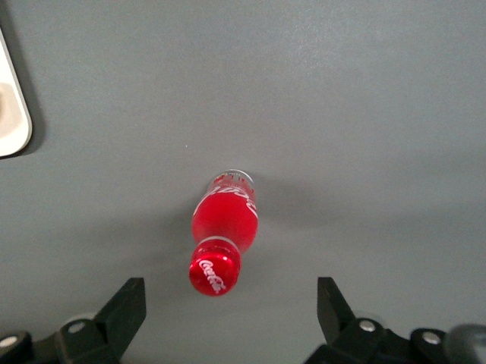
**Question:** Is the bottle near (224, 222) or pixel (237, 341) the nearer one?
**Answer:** The bottle near (224, 222)

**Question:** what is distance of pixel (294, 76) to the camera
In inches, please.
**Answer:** About 12.2 in

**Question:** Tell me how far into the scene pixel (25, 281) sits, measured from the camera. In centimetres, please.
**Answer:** About 35.1 cm

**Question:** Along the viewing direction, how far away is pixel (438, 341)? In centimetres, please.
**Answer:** About 8.4 cm

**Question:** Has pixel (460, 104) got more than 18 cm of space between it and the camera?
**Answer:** Yes

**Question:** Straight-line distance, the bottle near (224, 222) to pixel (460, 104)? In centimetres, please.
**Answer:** About 30.2 cm

